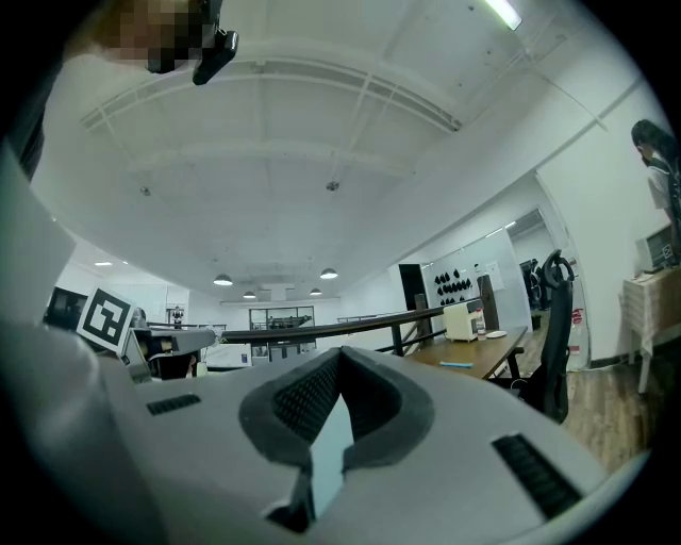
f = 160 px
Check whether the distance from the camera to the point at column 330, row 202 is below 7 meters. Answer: yep
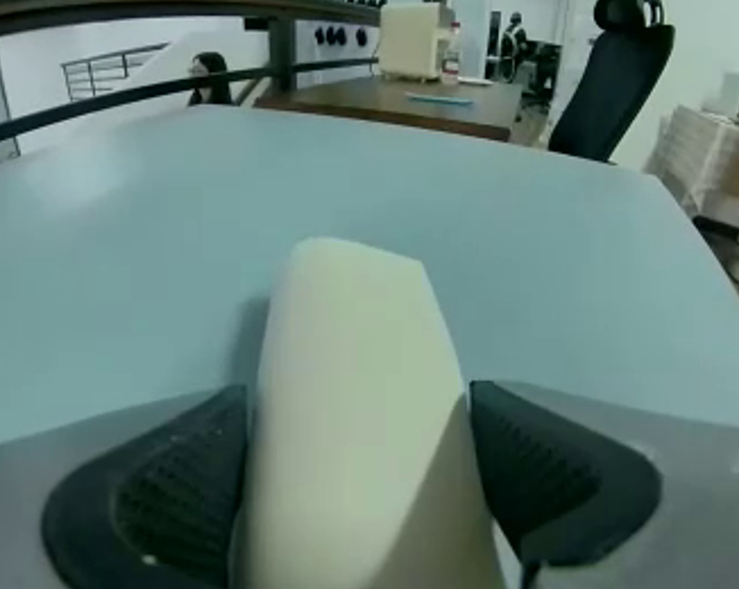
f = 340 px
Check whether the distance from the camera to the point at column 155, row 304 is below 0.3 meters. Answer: yep
